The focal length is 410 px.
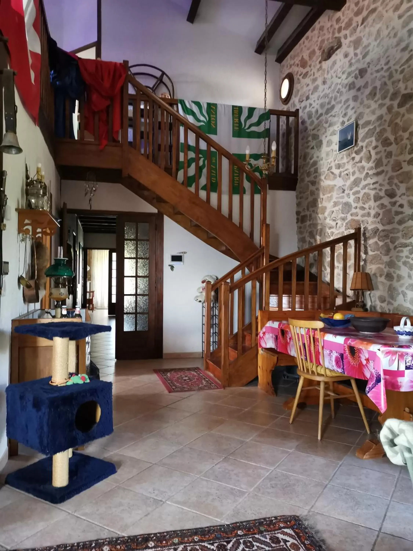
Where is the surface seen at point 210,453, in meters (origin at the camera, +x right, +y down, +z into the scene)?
(0.03, 1.20, 2.75)

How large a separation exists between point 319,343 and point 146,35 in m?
6.44

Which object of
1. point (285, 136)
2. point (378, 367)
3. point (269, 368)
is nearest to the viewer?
point (378, 367)

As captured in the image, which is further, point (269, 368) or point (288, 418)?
point (269, 368)

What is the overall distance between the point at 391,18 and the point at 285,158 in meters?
2.41

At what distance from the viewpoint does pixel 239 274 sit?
20.9 ft

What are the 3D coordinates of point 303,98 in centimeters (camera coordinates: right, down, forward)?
(151, -276, 633)

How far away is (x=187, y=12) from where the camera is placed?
23.2 ft

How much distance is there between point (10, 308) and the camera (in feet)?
8.55

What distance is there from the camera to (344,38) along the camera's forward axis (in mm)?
5328

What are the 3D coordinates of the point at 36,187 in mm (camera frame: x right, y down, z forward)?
(-1262, -649, 3016)

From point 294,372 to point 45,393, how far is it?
11.2 feet

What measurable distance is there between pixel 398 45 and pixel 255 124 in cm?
227

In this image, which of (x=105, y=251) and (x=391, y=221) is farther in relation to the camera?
(x=105, y=251)

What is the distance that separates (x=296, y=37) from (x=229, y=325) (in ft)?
15.3

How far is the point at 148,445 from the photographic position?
2.87m

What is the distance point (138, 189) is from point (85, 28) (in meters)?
4.10

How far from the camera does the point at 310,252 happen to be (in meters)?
4.45

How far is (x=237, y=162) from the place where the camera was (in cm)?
495

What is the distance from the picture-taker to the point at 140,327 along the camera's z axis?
604 cm

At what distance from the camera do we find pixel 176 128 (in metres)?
4.91

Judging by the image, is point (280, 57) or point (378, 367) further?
point (280, 57)

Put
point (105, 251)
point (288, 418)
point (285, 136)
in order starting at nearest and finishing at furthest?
point (288, 418), point (285, 136), point (105, 251)
